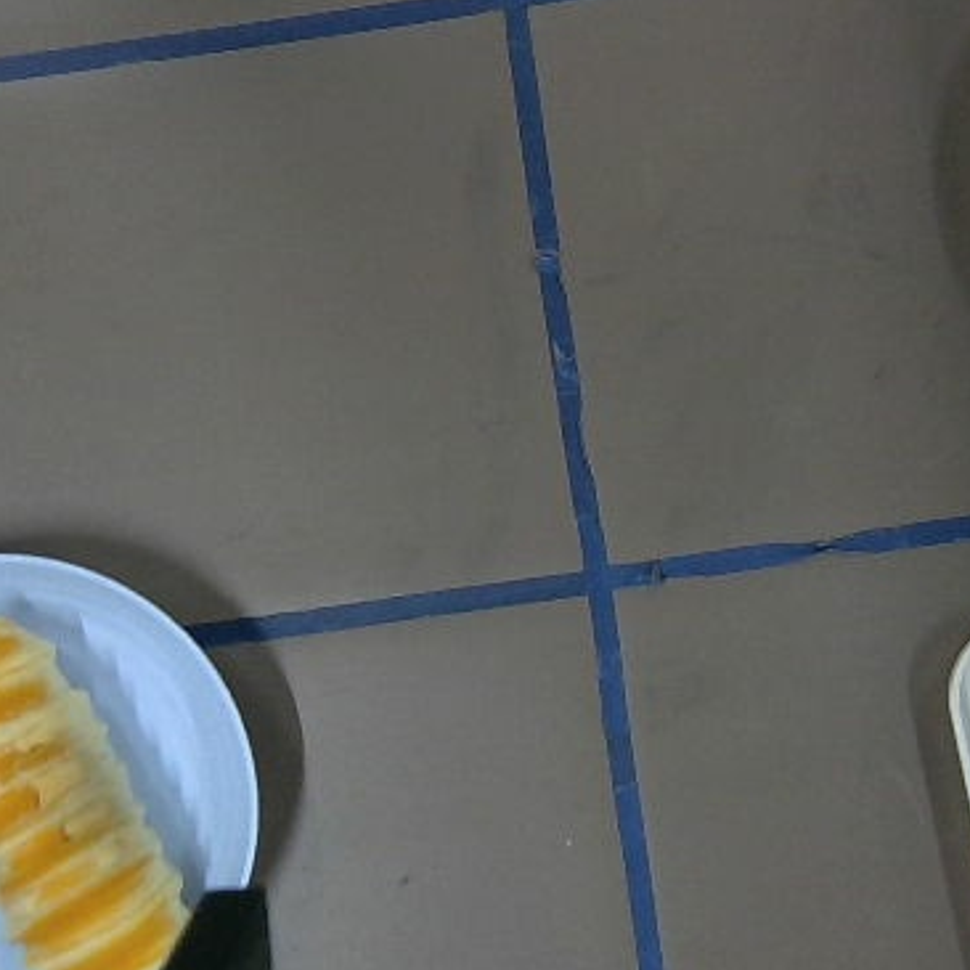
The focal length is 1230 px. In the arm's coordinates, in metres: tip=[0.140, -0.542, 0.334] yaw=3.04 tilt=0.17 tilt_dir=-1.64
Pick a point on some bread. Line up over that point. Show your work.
Bread: pixel (33, 809)
Going straight down, the gripper lands at: (580, 652)
Error right in the image ~ -0.204 m
Error up in the image ~ -0.048 m
Image right, in the arm's axes = (cos(yaw), sin(yaw)) = (cos(3.04), sin(3.04)) = (-0.995, 0.101)
Image up, in the arm's axes = (-sin(yaw), cos(yaw)) = (-0.101, -0.995)
Move = error right * image right + error up * image up = -0.204 * (-0.995, 0.101) + (-0.048) * (-0.101, -0.995) = (0.208, 0.027) m
Goal = tip + move = (0.140, -0.542) + (0.208, 0.027) = (0.348, -0.515) m
Length of the move = sqrt(0.208**2 + 0.027**2) = 0.210 m
Lined up before moving (within 0.02 m)? 0.210 >= 0.02, so no
